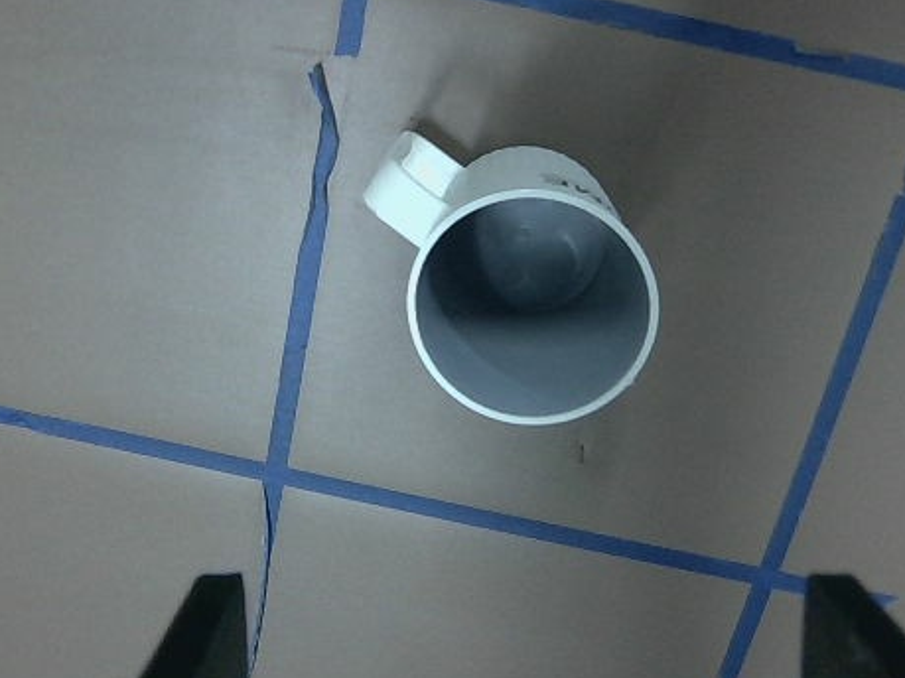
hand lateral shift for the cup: Right 1.0 in
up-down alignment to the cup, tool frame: Up 0.9 in
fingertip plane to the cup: 9.6 in
